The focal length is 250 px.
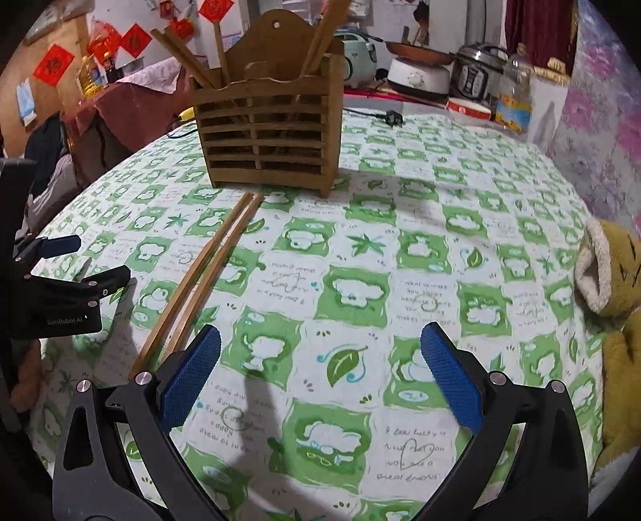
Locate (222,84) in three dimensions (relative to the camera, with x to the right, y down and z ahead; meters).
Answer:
(-0.111, -0.192, 0.211)

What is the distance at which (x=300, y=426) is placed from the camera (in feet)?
0.333

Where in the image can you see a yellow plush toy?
(612, 303)

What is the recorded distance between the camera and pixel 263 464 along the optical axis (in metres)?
0.086

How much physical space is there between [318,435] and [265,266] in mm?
119

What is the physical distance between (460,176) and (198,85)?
1.044ft

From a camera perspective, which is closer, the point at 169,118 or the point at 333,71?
the point at 333,71

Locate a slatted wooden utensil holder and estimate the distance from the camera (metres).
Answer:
(267, 133), 0.207 metres

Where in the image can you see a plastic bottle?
[514, 99]

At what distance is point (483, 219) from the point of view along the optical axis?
0.205m

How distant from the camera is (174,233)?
0.206 metres

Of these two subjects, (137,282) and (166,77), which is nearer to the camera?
(137,282)

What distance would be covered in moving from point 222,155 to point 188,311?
166 mm

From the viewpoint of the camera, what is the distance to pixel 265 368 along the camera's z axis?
124 mm

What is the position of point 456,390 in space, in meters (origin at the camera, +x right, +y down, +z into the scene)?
(0.050, 0.049, 0.070)

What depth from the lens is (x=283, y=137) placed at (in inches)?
8.07

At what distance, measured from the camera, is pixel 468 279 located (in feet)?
0.522

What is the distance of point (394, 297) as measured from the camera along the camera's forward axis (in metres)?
0.153

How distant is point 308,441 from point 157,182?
35.2 centimetres

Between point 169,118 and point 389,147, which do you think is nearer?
point 389,147
